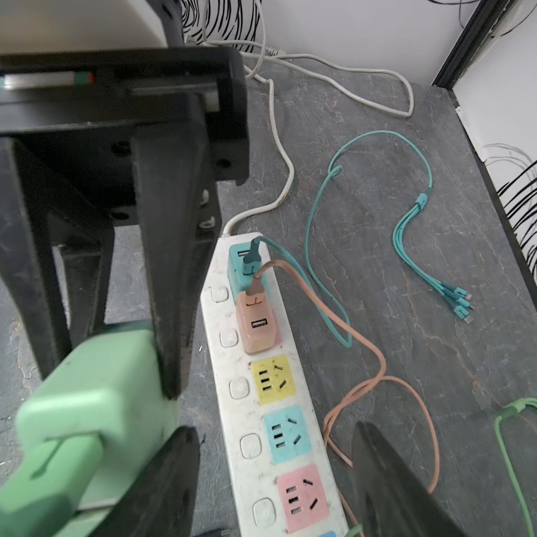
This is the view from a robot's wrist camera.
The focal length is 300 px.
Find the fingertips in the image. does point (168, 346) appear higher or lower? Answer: Higher.
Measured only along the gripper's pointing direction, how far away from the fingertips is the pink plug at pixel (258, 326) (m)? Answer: Roughly 0.132 m.
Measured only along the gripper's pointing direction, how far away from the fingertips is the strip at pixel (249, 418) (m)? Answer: Roughly 0.108 m.
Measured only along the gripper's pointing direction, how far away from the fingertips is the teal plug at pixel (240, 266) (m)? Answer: Roughly 0.167 m.
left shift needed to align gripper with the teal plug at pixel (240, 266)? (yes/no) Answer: Yes.
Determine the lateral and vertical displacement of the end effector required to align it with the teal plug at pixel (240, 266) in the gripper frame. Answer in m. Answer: Left 0.030 m and down 0.026 m.
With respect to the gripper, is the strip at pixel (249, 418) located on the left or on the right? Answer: Left.
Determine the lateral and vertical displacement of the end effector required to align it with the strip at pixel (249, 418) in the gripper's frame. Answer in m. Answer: Left 0.022 m and down 0.128 m.
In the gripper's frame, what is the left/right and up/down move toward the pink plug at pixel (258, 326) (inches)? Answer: Left 0.6 in and down 2.3 in.
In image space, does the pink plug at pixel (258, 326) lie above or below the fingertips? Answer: Above.
